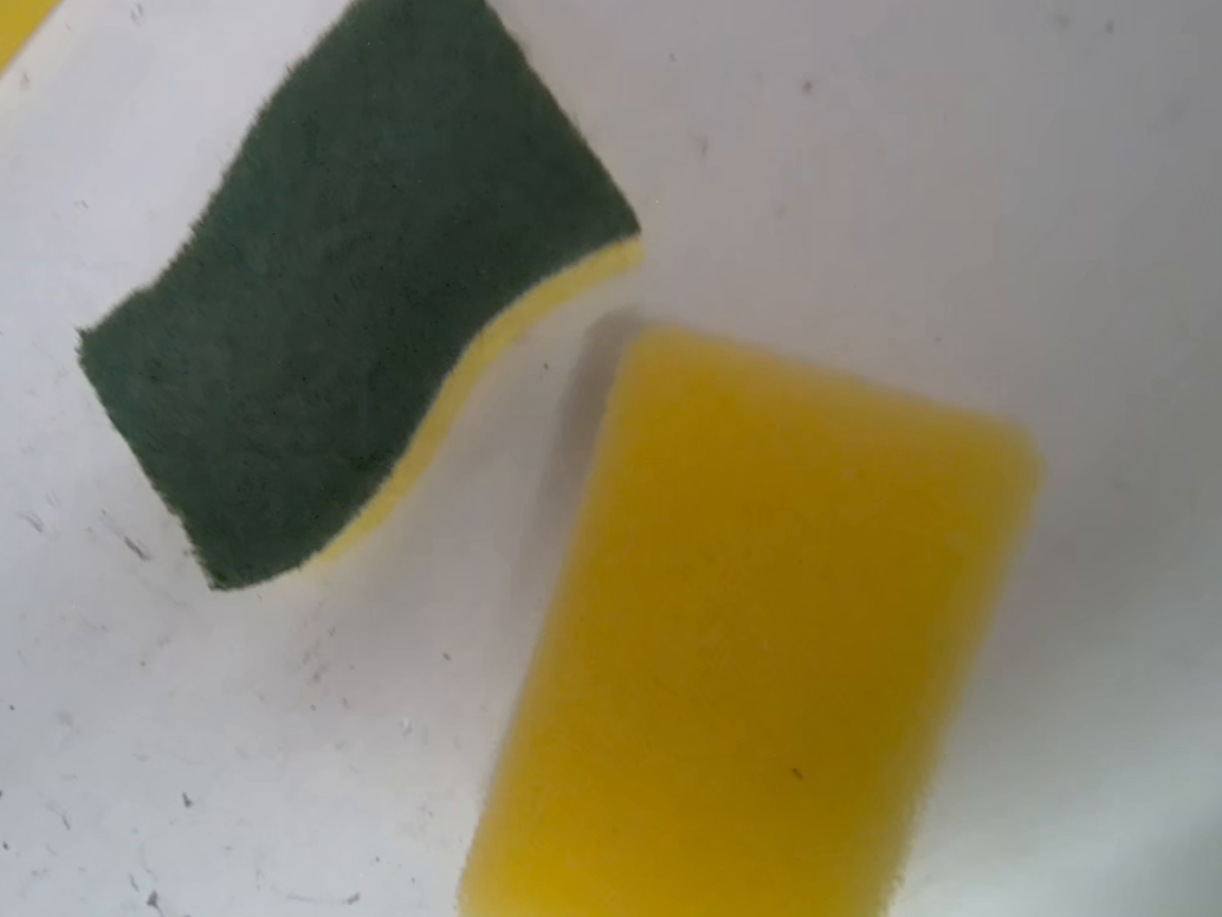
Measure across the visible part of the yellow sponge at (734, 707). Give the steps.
Real size ~ 6.7 cm
Edges: (540, 647), (929, 769)
Size in pixels = sqrt((929 - 540)**2 + (769 - 647)**2) = 408 px
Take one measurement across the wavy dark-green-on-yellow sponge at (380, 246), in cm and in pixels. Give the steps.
Real size ~ 10.8 cm
Edges: (150, 479), (541, 84)
Size in pixels = sqrt((541 - 150)**2 + (479 - 84)**2) = 556 px
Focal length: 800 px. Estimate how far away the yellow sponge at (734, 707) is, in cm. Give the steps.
Distance = focal length * real size / size in pixels = 800 * 6.7 / 408 = 13.1 cm
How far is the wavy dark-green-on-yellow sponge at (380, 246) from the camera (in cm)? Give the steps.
Distance = focal length * real size / size in pixels = 800 * 10.8 / 556 = 15.5 cm
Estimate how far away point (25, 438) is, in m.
0.203
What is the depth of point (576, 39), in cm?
16.8
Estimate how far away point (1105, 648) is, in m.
0.143
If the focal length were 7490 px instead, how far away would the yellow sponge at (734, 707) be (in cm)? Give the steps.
Distance = focal length * real size / size in pixels = 7490 * 6.7 / 408 = 123.0 cm
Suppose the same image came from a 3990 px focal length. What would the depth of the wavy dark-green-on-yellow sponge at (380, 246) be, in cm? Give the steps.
Distance = focal length * real size / size in pixels = 3990 * 10.8 / 556 = 77.5 cm
